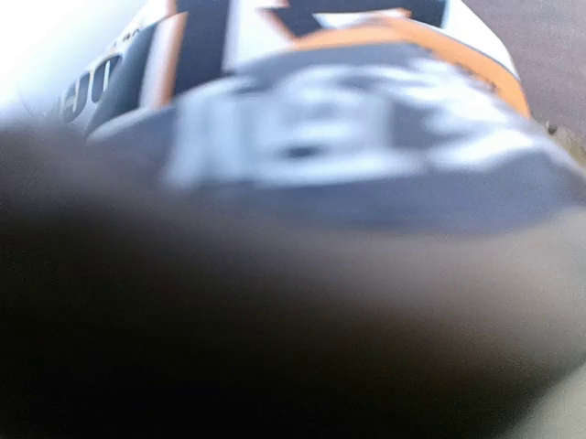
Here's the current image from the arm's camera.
the spot at pixel 527,59 camera range (centimeters):
14.4
the spot at pixel 533,11 depth value (centimeters):
14.4
distance from the spot at pixel 527,59 to the spot at pixel 533,11 (centimeters):
5.3
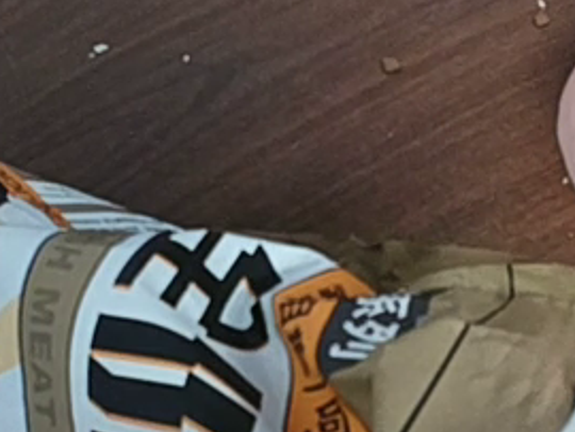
the spot at pixel 30,13 camera range (centimeters):
42.5
the spot at pixel 458,130 depth value (centimeters):
35.2
distance from the spot at pixel 11,364 to the spot at pixel 54,73 (centimeters):
28.2
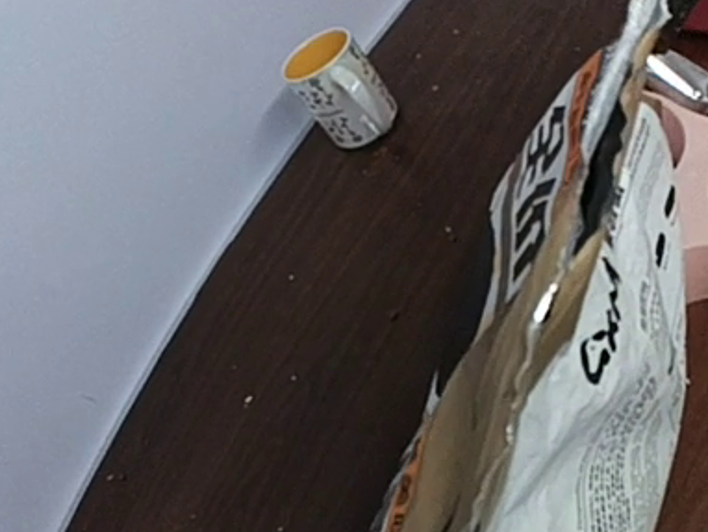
the spot at pixel 601,180 camera range (centimeters):
15.0
the spot at pixel 143,321 depth value (centimeters):
72.6
distance from the spot at pixel 414,201 to the spot at pixel 657,13 (centimeters):
45.6
